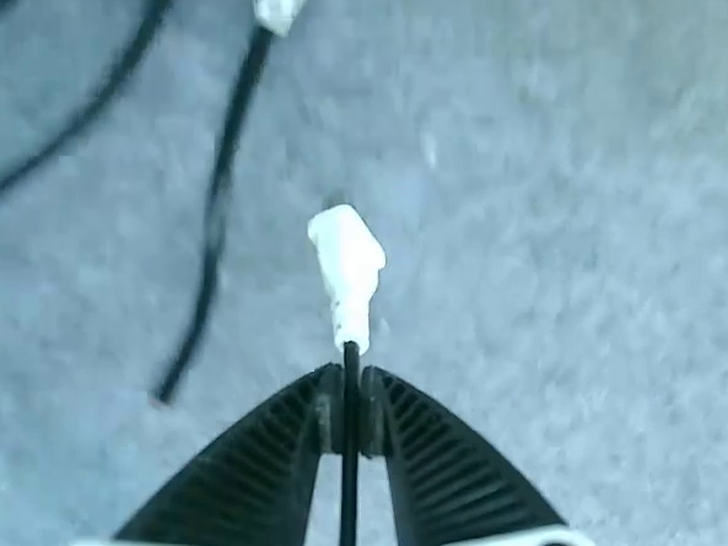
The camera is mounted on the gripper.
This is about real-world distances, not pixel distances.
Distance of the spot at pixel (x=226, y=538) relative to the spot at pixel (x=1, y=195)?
0.159 meters
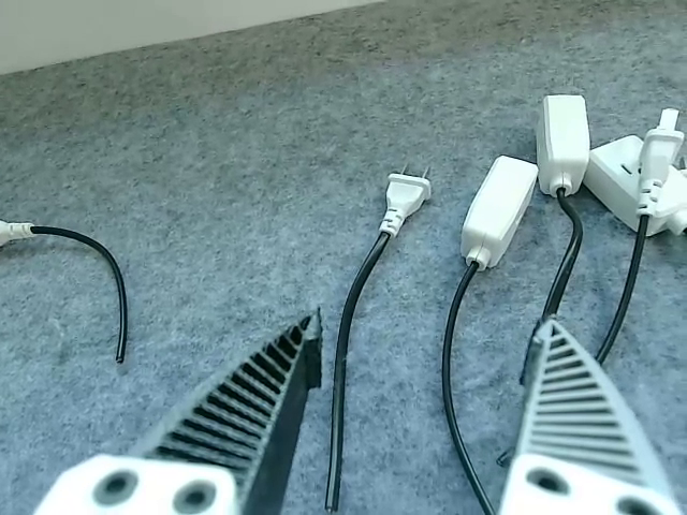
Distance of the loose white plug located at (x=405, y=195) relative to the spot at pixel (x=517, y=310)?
0.081 meters
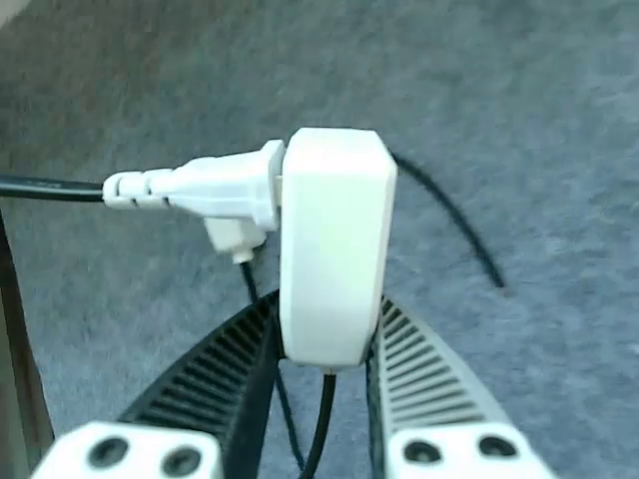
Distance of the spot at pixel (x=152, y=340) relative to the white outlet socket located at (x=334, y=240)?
0.242 meters
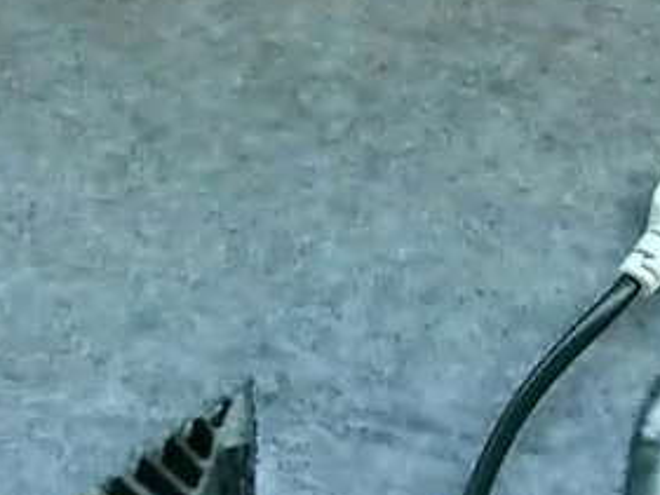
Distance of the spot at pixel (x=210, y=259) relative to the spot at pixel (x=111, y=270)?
0.024 meters
